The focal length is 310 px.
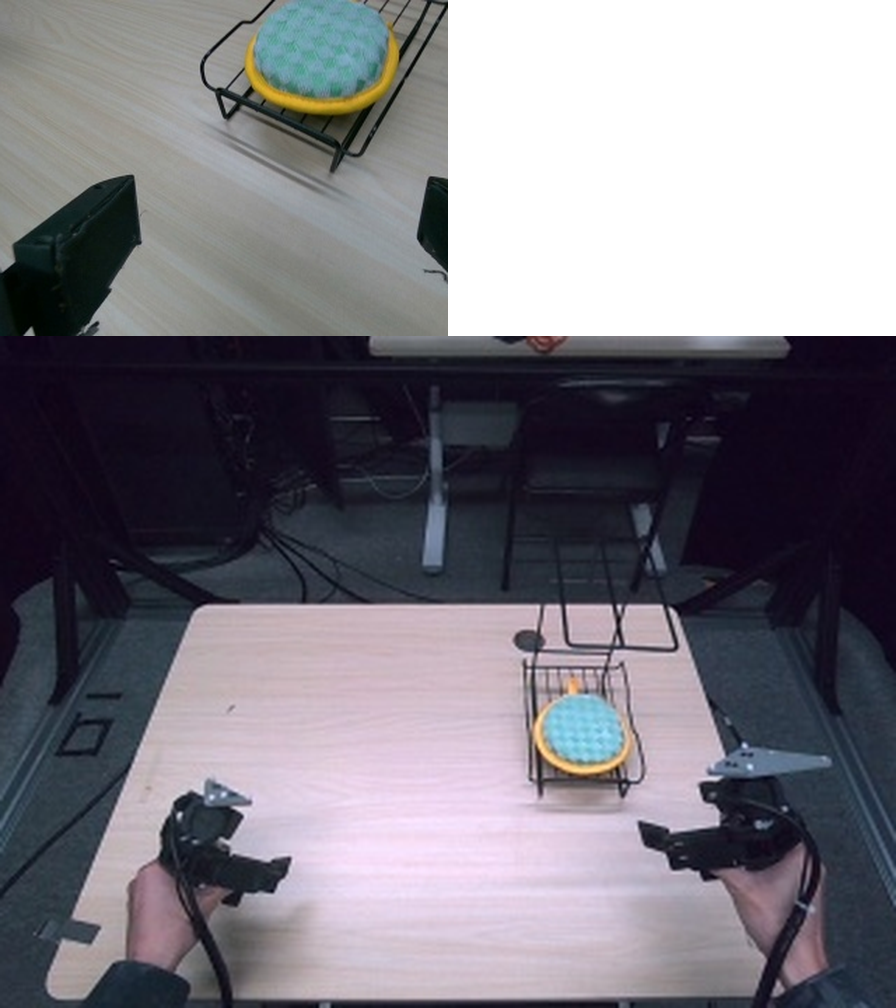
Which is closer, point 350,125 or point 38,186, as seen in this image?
point 350,125

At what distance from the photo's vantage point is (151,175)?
271 millimetres

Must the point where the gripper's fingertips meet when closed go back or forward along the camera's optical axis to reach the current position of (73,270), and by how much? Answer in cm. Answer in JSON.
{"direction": "back", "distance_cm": 4.6}

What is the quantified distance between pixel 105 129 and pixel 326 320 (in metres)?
0.253

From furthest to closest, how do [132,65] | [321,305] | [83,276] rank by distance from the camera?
[132,65] > [321,305] > [83,276]

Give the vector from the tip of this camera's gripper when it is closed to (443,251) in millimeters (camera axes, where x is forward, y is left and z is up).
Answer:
(-35, -40, -16)

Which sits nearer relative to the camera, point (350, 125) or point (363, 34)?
point (363, 34)

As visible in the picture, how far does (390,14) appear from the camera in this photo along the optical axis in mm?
319

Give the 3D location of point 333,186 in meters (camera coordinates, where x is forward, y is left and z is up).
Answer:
(0.236, -0.088, -0.015)

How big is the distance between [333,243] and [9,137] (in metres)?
0.324

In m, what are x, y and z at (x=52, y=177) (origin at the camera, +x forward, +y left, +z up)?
(0.289, 0.154, -0.008)

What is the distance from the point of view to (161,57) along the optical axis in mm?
343

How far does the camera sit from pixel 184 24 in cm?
36.4

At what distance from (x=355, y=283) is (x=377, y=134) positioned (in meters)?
0.126

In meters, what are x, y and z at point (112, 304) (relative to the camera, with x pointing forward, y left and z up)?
(0.225, 0.079, -0.098)

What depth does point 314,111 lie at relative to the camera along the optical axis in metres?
0.211

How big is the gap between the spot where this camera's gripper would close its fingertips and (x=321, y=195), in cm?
13.8

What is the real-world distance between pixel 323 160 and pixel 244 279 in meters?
0.115

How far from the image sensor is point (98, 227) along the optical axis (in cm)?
7.3

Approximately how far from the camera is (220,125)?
28.4cm

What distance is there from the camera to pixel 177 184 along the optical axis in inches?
10.34

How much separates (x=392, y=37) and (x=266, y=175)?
0.485 ft

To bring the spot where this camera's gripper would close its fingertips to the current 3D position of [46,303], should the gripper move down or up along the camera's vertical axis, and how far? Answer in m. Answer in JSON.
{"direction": "down", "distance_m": 0.020}

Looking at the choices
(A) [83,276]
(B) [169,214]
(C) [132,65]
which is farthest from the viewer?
(C) [132,65]

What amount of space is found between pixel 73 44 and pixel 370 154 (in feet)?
1.172

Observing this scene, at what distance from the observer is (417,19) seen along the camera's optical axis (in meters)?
0.309

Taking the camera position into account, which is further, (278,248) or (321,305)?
(278,248)
